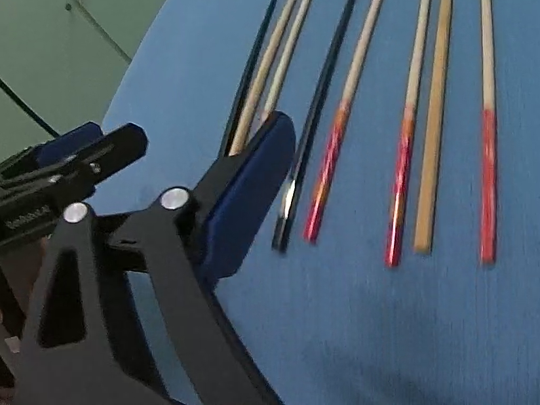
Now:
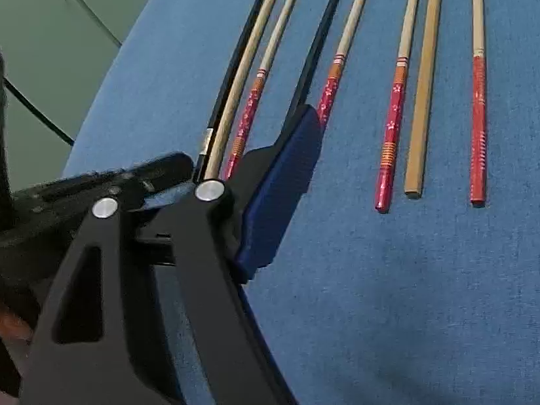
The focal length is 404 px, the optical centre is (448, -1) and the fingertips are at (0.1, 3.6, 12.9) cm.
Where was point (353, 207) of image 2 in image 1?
[365, 260]
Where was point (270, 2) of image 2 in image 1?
[274, 37]
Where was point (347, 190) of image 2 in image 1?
[357, 243]
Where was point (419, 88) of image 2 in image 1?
[427, 141]
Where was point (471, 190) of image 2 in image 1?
[482, 247]
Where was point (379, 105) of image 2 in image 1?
[387, 156]
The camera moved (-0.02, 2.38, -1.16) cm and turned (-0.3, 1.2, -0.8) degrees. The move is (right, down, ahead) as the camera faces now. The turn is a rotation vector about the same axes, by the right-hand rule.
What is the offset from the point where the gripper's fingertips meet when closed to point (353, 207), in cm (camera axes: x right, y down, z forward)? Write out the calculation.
Same point in image 1: (365, 260)
Lens distortion: too large to triangulate
Estimated depth ≈ 17.2 cm
Right of the camera ≈ -4.6 cm
Down from the camera ≈ 10.0 cm
Offset = (right, down, depth) - fingertips = (-4.6, 10.0, 17.2) - (0.1, 3.6, 12.9) = (-4.7, 6.4, 4.3) cm
Between the fingers? no
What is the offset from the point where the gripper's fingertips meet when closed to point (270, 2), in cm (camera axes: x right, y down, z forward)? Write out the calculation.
Same point in image 1: (274, 37)
Lens distortion: large, but it mostly cancels out here
Without the rotation = (274, 37) rotated by (0.3, -1.2, 0.8) degrees = (263, 33)
Shift in y = 33 - 2 = 31 px
Pixels from centre = 33 - (-1) = 34 px
Depth = (focal length × move down - pixels from centre × move ahead) / shift = (404 × 2.38 - 34 × (-1.16)) / 31 = (961.52 - (-39.44)) / 31 = 1000.96 / 31 = 32.3 cm
Right of the camera ≈ -15.2 cm
Down from the camera ≈ 0.3 cm
Offset = (right, down, depth) - fingertips = (-15.2, 0.3, 32.3) - (0.1, 3.6, 12.9) = (-15.3, -3.3, 19.4) cm
Between the fingers? no
